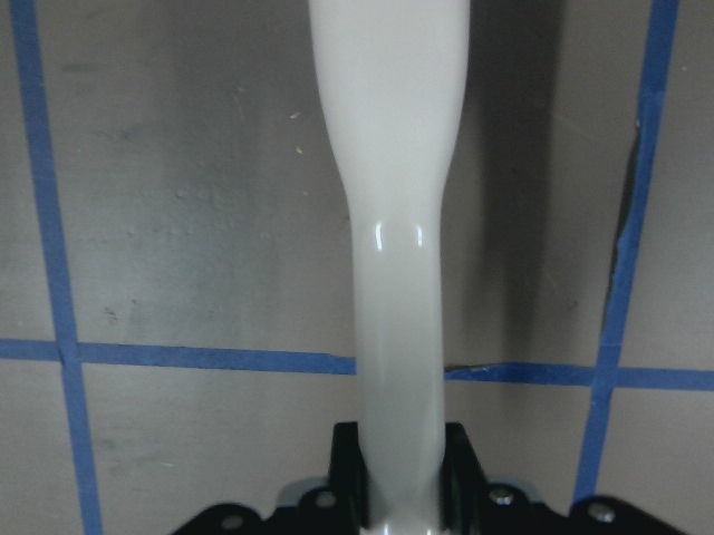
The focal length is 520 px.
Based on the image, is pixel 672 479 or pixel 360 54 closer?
pixel 360 54

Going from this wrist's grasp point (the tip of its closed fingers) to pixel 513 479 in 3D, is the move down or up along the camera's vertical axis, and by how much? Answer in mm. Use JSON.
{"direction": "down", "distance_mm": 41}

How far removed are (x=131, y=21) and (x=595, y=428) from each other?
25.5cm

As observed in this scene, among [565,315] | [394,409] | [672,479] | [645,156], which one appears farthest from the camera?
[672,479]

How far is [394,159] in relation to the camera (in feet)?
0.423

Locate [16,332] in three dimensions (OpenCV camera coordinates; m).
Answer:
(-0.152, 0.028, 0.229)

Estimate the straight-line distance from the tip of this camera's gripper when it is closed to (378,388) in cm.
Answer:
3.9

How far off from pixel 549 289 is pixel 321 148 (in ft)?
0.359

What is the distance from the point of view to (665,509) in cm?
24.4

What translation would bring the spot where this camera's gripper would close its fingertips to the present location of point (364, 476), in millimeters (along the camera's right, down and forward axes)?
(-11, -3, -23)

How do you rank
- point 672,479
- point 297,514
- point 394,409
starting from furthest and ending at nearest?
1. point 672,479
2. point 394,409
3. point 297,514

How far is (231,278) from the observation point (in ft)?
0.717

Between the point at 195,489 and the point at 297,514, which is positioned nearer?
the point at 297,514

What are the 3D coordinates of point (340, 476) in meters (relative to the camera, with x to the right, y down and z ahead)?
(-0.004, 0.050, 0.126)

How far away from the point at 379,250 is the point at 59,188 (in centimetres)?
15.2

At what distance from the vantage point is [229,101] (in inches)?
7.82

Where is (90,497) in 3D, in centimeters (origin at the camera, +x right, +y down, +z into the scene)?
(-13.1, 11.2, 25.2)

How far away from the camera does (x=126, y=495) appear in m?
0.251

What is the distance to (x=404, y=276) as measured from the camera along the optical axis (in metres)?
0.131

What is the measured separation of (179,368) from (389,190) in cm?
14.9

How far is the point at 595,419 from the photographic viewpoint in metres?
0.232

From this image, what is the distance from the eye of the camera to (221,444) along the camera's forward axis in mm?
242

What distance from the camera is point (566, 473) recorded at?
9.46 inches

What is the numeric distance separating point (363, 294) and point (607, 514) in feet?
0.235

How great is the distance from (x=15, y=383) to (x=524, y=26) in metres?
0.263

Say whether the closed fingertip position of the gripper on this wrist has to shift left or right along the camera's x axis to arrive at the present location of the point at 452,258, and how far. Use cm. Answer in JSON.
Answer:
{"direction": "right", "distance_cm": 2.6}

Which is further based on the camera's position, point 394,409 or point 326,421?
point 326,421
